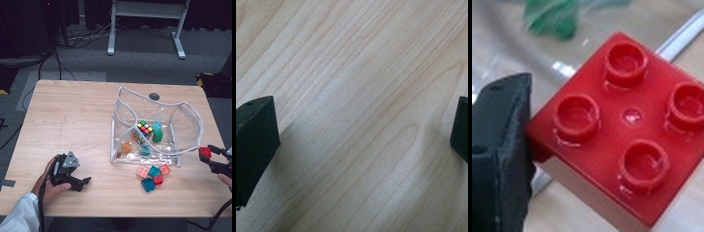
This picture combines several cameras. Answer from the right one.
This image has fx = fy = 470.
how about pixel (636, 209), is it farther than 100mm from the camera no
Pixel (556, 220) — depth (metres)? 0.213m from the camera.
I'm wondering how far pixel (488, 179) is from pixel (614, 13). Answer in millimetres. Best guess: 246mm.
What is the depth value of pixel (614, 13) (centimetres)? The camera is 30.2cm from pixel (614, 13).
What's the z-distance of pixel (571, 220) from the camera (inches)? 8.4in or so.
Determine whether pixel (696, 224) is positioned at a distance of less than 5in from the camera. no
